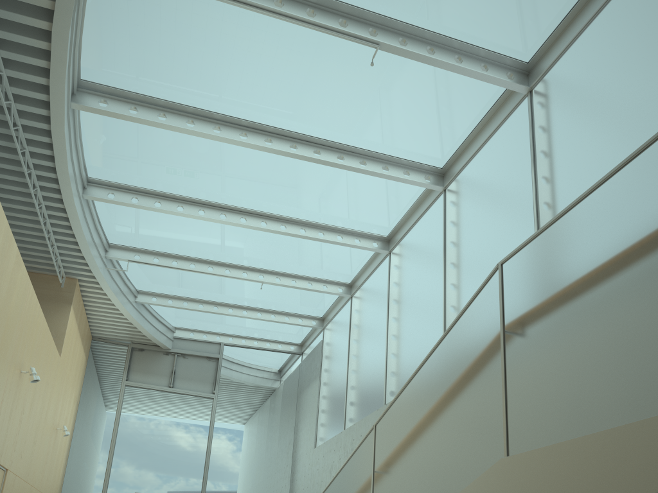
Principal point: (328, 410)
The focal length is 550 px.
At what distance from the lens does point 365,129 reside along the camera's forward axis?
252 inches

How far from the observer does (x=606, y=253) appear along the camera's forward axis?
6.81ft

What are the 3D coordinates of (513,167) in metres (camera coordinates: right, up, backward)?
(1.92, 2.52, -5.66)

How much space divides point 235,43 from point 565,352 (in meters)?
4.91

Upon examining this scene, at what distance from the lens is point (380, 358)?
27.7 feet

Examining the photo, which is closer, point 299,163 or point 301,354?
point 299,163

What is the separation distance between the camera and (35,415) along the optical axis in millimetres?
7587

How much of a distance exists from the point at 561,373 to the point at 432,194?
19.5 feet

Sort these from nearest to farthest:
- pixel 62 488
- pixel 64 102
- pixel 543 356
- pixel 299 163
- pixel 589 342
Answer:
1. pixel 589 342
2. pixel 543 356
3. pixel 64 102
4. pixel 299 163
5. pixel 62 488

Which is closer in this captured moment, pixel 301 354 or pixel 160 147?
pixel 160 147

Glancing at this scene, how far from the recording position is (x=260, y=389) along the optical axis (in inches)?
506

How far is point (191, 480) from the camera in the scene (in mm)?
11833

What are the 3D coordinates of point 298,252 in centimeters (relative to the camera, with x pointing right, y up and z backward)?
(-51, 264, -917)

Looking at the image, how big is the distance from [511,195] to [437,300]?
1592 millimetres

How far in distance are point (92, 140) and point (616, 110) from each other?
570 centimetres

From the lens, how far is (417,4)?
4910mm

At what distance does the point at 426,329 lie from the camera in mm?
7052

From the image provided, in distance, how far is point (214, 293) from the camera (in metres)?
10.7

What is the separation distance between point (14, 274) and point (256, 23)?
345 cm

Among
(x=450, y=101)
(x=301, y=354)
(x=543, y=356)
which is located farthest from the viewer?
(x=301, y=354)

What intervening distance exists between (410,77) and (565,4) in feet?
4.92

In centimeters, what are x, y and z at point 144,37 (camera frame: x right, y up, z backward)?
(-177, 358, -524)

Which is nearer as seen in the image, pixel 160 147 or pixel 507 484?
pixel 507 484
